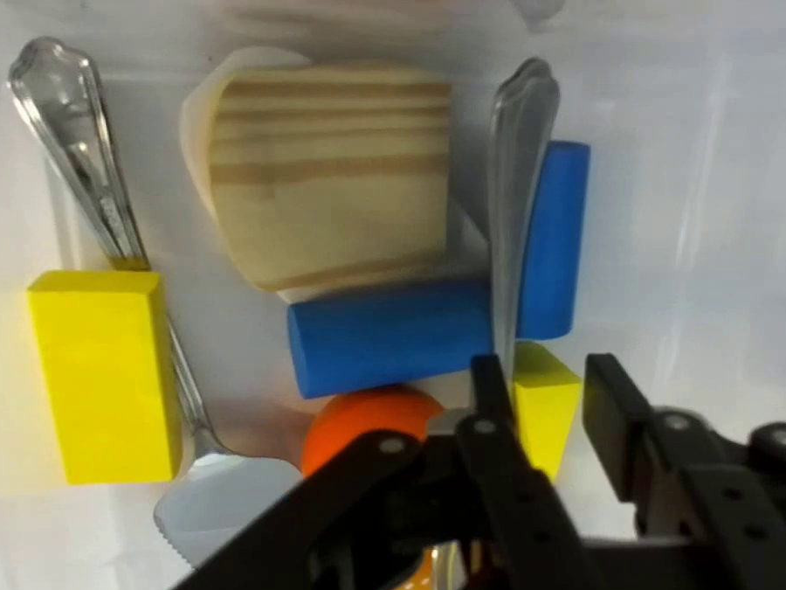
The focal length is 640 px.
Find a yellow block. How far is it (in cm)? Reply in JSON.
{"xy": [100, 324], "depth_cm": 17.1}
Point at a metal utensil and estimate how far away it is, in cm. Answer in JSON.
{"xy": [229, 486], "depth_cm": 21.4}
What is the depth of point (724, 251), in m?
0.282
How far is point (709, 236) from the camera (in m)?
0.275
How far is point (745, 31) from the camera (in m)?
0.244
